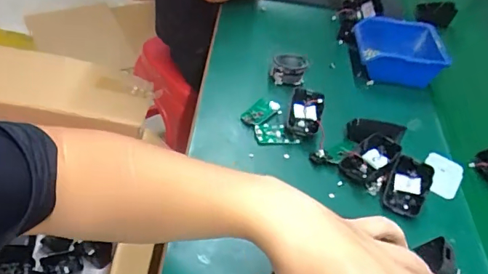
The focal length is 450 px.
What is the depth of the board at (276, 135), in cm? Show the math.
Opposite edges: (255, 138), (299, 139)
Actual size ≈ 5.8 cm
Size in pixels = √((299 - 255)² + (139 - 138)²) = 44 px
Distance = focal length · actual size / size in pixels = 450 · 5.8 / 44 = 59.3 cm
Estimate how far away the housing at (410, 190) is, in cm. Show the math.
Opposite edges: (418, 161), (395, 214)
Actual size ≈ 6.9 cm
Size in pixels = √((418 - 395)² + (214 - 161)²) = 58 px
Distance = focal length · actual size / size in pixels = 450 · 6.9 / 58 = 53.5 cm
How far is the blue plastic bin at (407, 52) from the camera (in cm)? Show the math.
Opposite edges: (356, 46), (450, 58)
Actual size ≈ 14.9 cm
Size in pixels = √((450 - 356)² + (58 - 46)²) = 95 px
Distance = focal length · actual size / size in pixels = 450 · 14.9 / 95 = 70.6 cm
